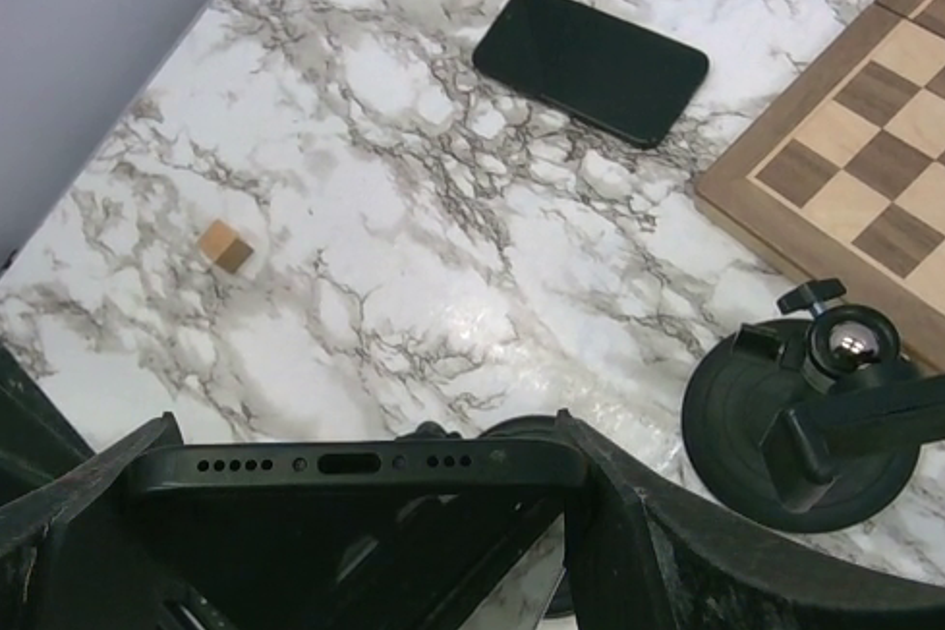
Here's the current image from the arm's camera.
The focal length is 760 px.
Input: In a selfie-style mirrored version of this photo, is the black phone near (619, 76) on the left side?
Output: yes
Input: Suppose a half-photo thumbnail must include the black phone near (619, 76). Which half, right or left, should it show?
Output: right
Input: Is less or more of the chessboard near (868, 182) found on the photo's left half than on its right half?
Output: less
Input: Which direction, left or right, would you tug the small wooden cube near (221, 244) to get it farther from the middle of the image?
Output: left
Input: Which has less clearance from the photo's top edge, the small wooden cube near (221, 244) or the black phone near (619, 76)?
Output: the black phone
